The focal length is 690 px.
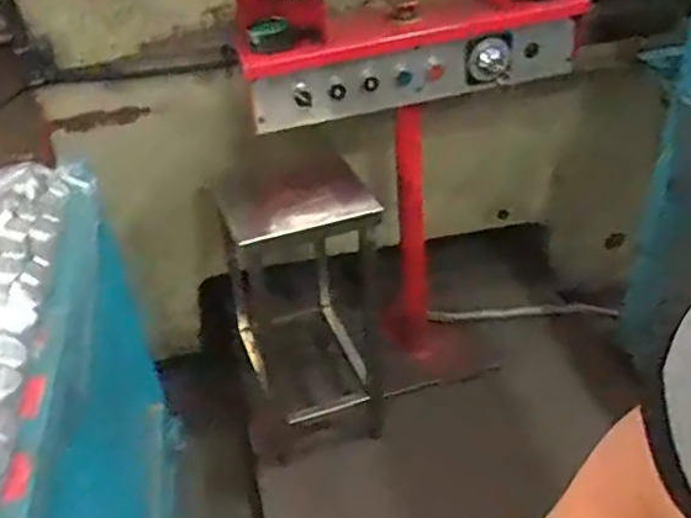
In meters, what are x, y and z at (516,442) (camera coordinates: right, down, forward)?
(0.345, 0.372, 1.418)

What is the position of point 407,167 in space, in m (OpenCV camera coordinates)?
(0.117, -0.175, 1.321)

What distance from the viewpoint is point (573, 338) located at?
61.91 inches

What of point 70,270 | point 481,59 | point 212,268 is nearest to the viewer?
point 70,270

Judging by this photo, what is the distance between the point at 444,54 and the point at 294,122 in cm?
27.1

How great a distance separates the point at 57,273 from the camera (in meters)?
0.93

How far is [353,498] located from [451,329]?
413 millimetres

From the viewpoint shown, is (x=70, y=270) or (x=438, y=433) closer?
(x=70, y=270)

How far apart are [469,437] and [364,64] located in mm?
783

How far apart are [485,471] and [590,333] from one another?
1.350 ft

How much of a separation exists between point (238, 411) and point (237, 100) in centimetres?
72.4

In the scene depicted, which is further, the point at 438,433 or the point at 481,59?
the point at 438,433

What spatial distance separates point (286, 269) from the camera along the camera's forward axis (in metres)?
1.49

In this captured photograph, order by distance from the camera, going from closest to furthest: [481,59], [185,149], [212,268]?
[481,59] → [185,149] → [212,268]

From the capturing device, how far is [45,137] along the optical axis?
1.27 meters

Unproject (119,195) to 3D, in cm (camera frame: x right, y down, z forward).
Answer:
(-45.6, -12.8, 136.0)

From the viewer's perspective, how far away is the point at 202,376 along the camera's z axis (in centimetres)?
156.7

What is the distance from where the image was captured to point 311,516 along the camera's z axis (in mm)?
1348

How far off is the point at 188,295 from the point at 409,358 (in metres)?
0.50

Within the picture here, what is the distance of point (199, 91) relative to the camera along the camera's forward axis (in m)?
1.25

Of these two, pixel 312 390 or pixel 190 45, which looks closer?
pixel 190 45

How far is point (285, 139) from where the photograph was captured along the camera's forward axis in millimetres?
1345

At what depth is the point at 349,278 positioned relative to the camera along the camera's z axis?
150.2cm
